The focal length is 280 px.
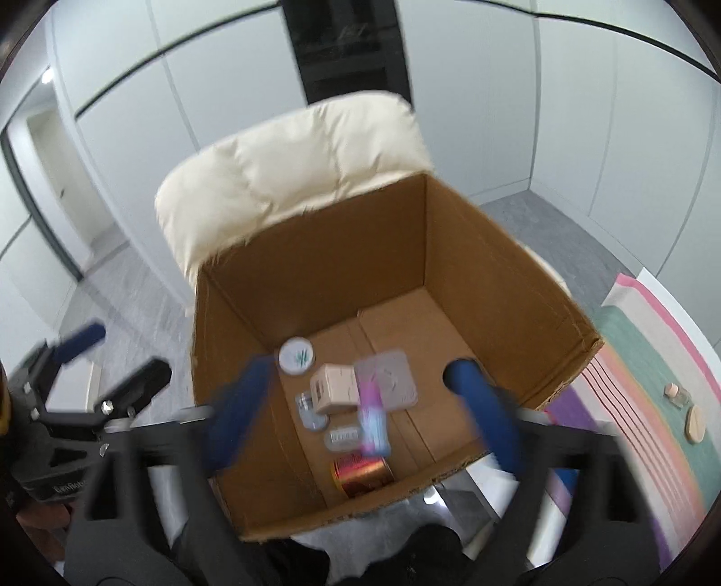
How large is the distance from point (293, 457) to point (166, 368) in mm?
231

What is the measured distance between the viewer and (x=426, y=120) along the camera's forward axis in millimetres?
896

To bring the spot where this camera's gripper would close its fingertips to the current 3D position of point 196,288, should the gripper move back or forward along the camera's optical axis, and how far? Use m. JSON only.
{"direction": "forward", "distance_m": 0.115}

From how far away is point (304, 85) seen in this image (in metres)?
0.687

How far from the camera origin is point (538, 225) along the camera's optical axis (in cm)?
113.0

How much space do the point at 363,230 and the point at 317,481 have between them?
330 mm

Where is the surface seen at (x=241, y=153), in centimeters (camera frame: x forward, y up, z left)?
(41.4, 22.7, 21.0)

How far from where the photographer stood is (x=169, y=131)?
0.607 meters

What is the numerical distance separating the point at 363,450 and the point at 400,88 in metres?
1.013

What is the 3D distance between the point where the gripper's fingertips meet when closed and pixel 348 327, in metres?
0.313

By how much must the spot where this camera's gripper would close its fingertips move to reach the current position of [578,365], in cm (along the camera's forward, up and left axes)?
(1.7, -2.1, -15.3)

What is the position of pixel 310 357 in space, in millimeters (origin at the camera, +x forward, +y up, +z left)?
(395, -108, 76)

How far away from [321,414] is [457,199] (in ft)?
1.003

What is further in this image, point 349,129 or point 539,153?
point 539,153

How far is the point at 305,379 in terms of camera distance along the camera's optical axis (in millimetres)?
390

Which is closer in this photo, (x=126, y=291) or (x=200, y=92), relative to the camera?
(x=200, y=92)

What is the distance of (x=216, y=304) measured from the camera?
0.285 meters

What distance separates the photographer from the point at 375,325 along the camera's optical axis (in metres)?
0.429

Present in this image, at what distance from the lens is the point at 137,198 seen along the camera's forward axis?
2.247 feet

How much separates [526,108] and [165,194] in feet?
4.761

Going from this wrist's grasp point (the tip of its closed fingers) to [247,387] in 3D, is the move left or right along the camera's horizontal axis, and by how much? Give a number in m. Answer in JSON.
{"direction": "left", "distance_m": 0.043}

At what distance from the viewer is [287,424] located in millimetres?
324

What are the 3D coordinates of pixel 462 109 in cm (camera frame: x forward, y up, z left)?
(90.1, 69.9, -40.5)

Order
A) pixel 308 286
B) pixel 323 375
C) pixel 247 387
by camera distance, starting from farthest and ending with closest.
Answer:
pixel 308 286 → pixel 323 375 → pixel 247 387

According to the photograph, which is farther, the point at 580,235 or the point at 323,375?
the point at 580,235

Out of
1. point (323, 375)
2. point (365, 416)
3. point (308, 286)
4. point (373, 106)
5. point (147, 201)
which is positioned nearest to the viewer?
point (365, 416)

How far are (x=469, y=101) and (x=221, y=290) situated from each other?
1.118 metres
